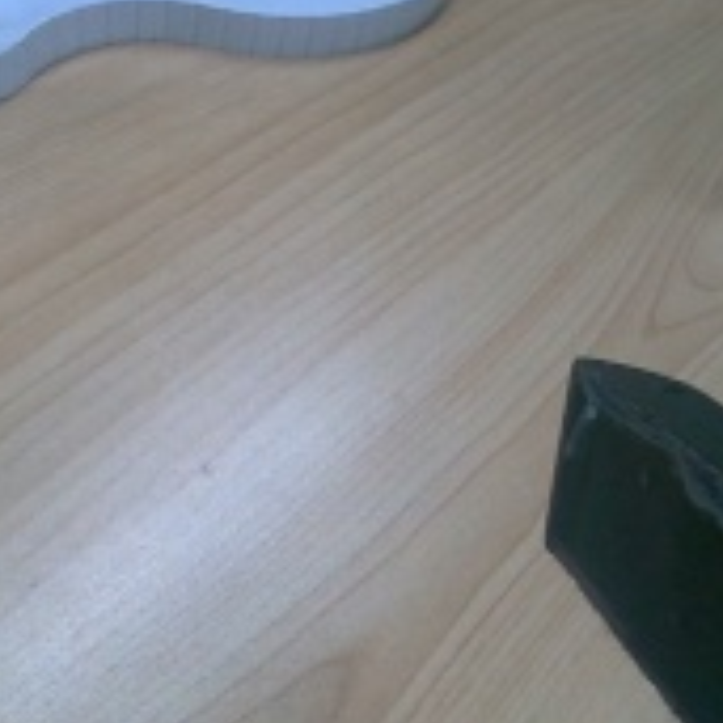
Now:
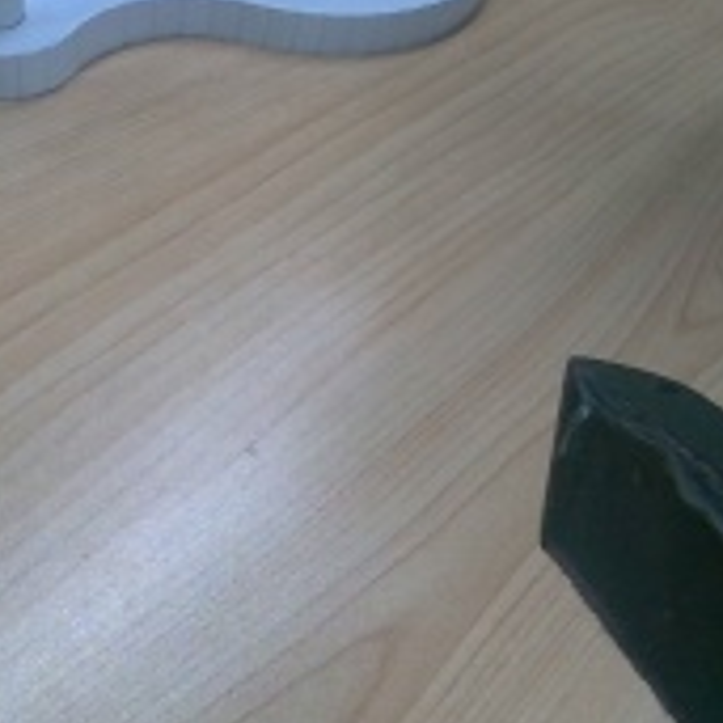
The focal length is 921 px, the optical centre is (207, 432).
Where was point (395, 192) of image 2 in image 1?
[356, 197]
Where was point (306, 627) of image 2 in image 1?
[263, 654]
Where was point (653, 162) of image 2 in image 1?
[620, 161]
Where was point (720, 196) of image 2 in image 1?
[689, 195]
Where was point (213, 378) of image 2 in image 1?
[167, 395]
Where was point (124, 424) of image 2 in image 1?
[75, 445]
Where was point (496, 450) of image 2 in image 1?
[460, 463]
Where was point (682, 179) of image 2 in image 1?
[650, 178]
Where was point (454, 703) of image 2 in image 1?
out of view
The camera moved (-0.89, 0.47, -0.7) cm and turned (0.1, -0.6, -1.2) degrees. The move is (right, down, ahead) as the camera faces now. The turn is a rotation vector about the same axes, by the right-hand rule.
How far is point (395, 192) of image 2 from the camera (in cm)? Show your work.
Same point in image 1: (356, 197)
Lens distortion: small
Corrected for the turn = (356, 197) rotated by (-0.1, 0.6, 1.2) degrees = (371, 202)
Shift in x = 371 − 395 = -24 px
Pixels from centre = 371 − 207 = 164 px
Depth = (focal length × move right − pixels from centre × move ahead) ÷ shift = (921 × (-0.89) − 164 × (-0.7)) ÷ (-24) = (-819.69 − (-114.8)) ÷ (-24) = -704.89 ÷ (-24) = 29.4 cm
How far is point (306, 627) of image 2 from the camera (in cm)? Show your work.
Same point in image 1: (263, 654)
Lens distortion: small
Corrected for the turn = (263, 654) rotated by (-0.1, 0.6, 1.2) degrees = (268, 657)
Shift in x = 268 − 306 = -38 px
Pixels from centre = 268 − 207 = 61 px
Depth = (focal length × move right − pixels from centre × move ahead) ÷ shift = (921 × (-0.89) − 61 × (-0.7)) ÷ (-38) = (-819.69 − (-42.7)) ÷ (-38) = -776.99 ÷ (-38) = 20.4 cm
